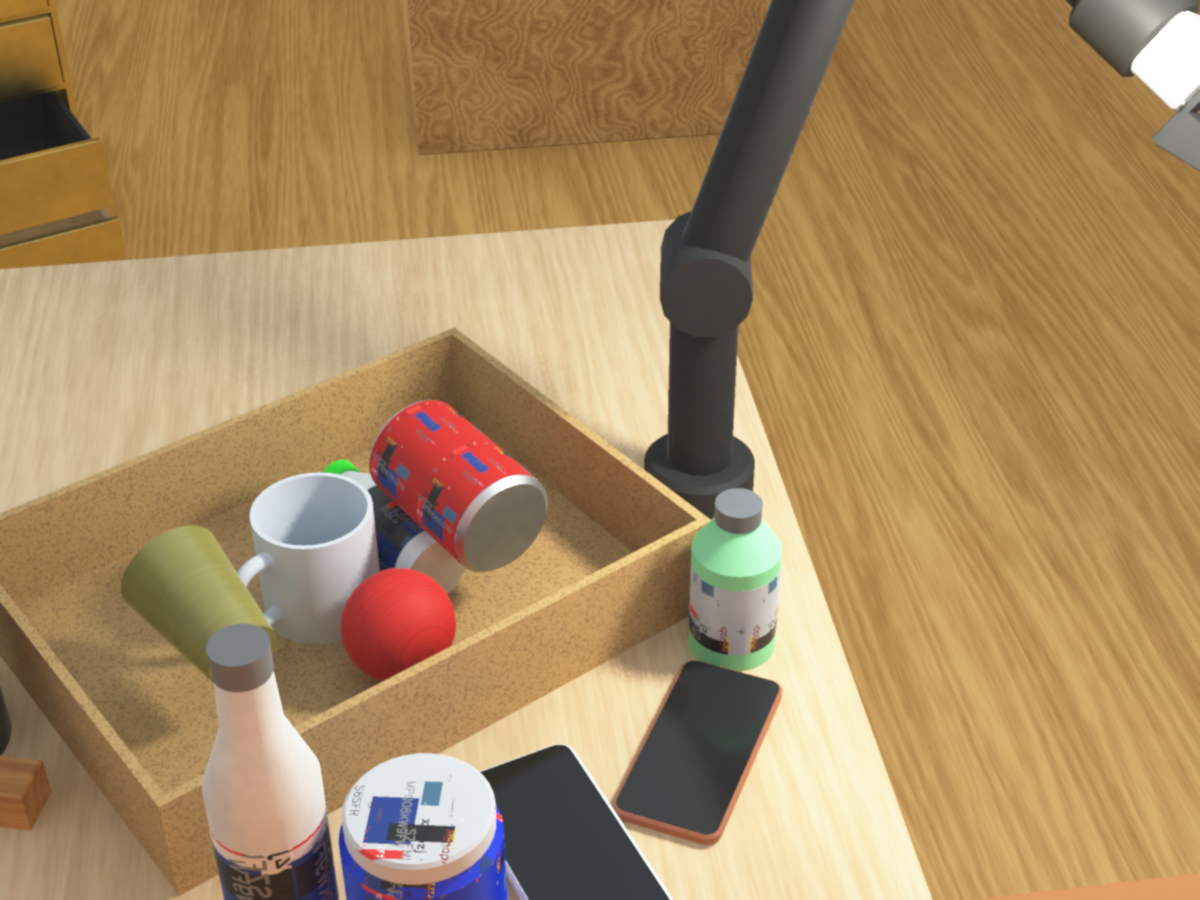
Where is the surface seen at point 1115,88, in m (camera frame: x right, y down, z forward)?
(0.945, -0.663, 3.258)

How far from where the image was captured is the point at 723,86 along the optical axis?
10.045ft

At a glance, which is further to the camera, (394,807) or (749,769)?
(749,769)

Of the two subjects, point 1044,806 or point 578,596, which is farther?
point 1044,806

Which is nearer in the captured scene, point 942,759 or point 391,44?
point 942,759

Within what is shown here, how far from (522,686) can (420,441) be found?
17.5 cm

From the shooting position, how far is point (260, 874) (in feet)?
2.962

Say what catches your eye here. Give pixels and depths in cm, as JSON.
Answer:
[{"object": "cup", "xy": [189, 592], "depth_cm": 107.6}, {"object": "can", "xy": [458, 485], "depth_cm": 113.8}]

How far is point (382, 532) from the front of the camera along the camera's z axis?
1.209m

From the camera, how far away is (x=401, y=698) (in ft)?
3.471

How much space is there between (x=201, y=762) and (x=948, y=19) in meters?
2.793

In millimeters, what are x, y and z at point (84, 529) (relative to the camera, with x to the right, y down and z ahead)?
(-355, 55, 1222)

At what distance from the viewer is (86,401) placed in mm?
1414

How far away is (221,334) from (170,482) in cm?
27.0

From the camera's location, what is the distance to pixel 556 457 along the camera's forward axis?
4.243ft

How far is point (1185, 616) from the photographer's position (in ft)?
6.916

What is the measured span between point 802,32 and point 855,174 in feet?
6.447

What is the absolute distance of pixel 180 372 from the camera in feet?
4.745
